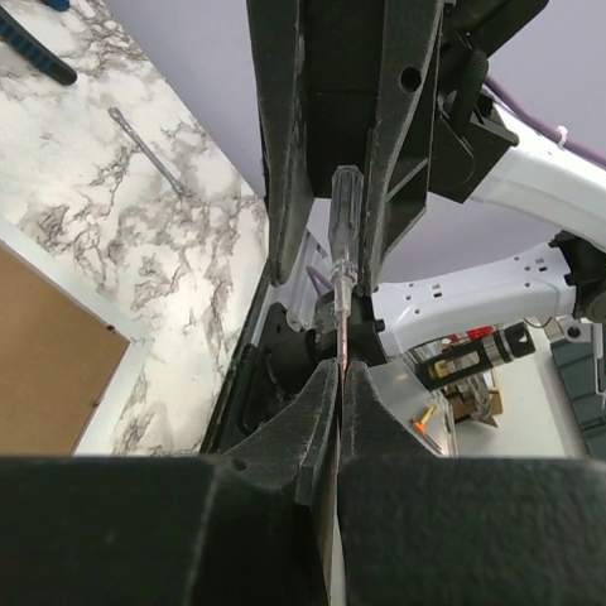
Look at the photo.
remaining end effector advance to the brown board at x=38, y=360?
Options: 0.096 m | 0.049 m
0.096 m
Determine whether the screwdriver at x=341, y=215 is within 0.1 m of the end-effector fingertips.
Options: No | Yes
Yes
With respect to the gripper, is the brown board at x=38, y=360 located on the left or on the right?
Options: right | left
left
